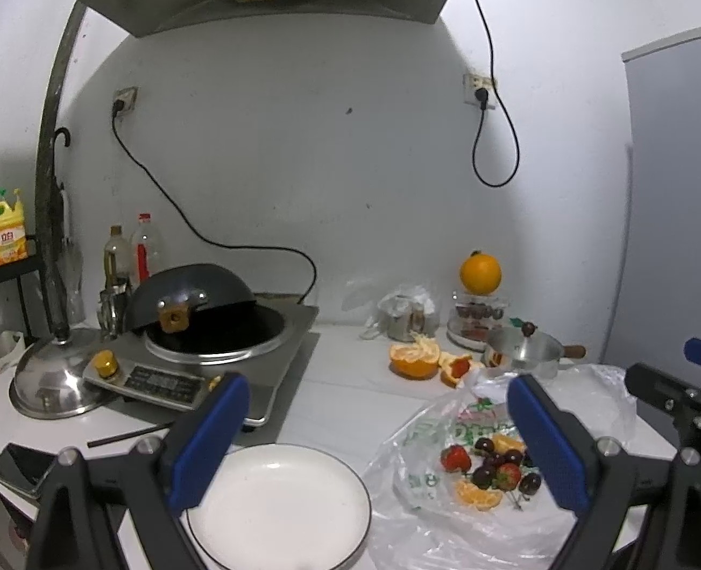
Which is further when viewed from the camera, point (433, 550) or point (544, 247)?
point (544, 247)

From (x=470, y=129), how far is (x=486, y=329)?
49.7cm

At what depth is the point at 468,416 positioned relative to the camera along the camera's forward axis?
0.399 metres

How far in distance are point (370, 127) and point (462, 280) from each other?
0.423 meters

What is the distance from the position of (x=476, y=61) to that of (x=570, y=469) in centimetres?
93.7

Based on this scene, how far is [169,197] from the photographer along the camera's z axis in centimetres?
76.1

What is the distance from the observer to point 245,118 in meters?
0.722

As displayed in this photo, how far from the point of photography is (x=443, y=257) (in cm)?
80.5

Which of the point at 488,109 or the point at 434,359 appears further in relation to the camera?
the point at 488,109

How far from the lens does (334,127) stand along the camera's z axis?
2.403ft

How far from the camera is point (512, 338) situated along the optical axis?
0.579 m

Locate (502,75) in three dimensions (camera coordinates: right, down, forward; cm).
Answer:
(39.9, -57.0, 69.0)

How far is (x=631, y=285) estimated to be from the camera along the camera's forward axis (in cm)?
56.4

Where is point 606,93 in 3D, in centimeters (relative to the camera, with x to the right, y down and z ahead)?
(80.2, -62.2, 67.8)

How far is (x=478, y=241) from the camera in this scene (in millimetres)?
797

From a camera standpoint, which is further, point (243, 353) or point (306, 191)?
point (306, 191)

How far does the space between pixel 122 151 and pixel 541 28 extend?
4.199ft
